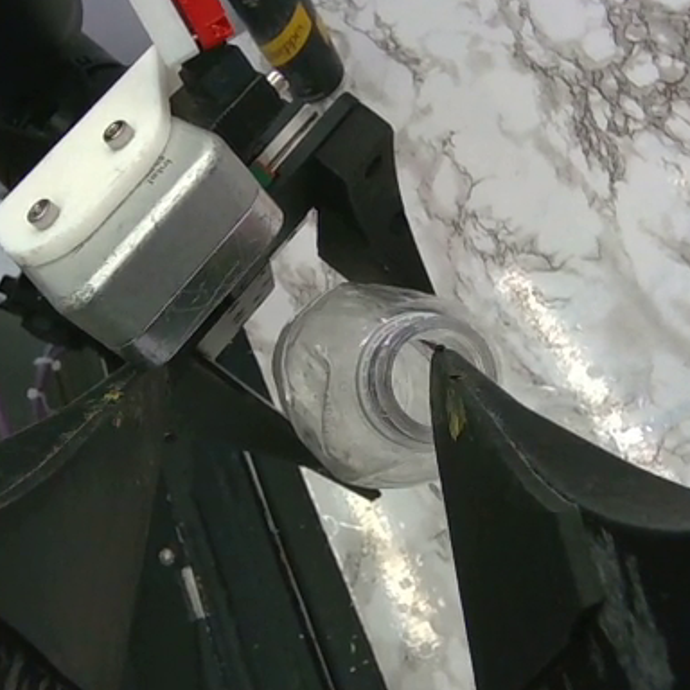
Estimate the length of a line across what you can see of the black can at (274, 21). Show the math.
Actual span ~ 5.2 cm
Edge pixels: (253, 33), (312, 3)
Span in the image = sqrt((312 - 253)**2 + (33 - 3)**2) = 66 px
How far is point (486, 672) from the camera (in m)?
0.098
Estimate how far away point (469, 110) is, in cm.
56.5
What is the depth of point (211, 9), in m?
0.124
